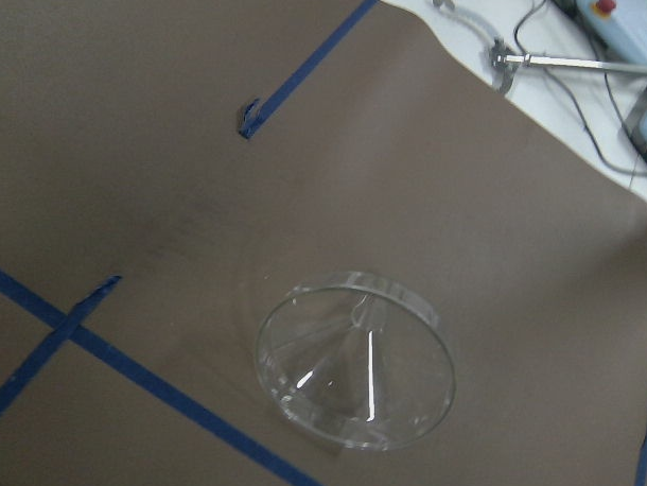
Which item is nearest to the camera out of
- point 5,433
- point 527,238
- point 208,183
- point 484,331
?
point 5,433

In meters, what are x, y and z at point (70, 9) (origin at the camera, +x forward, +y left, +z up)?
(0.351, 0.180, 0.166)

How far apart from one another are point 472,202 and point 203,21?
0.861 ft

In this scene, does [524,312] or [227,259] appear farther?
[524,312]

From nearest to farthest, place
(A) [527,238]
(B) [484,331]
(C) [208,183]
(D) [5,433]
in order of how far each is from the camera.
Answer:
1. (D) [5,433]
2. (C) [208,183]
3. (B) [484,331]
4. (A) [527,238]

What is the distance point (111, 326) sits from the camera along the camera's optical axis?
284mm

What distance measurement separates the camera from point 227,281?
12.53 inches

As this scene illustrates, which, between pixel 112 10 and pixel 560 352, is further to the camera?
pixel 560 352

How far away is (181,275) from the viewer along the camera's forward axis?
0.310 meters

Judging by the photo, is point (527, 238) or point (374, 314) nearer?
point (374, 314)

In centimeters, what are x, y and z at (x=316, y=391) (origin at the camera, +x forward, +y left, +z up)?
(31.1, 0.4, -9.4)

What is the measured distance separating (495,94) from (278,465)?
38.8 centimetres

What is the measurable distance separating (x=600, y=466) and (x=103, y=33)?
484mm

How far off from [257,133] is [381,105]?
0.118 meters

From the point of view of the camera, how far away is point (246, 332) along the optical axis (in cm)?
31.0

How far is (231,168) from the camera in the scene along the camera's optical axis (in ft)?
1.149

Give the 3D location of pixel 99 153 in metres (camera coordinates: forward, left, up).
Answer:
(0.320, 0.145, 0.058)

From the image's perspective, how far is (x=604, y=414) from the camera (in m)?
0.385

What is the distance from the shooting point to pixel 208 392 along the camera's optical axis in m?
0.289

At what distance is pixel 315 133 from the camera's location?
1.272 feet

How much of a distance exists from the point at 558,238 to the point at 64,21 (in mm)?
428

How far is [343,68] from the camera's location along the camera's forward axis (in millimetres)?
423

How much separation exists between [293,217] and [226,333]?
0.317 ft
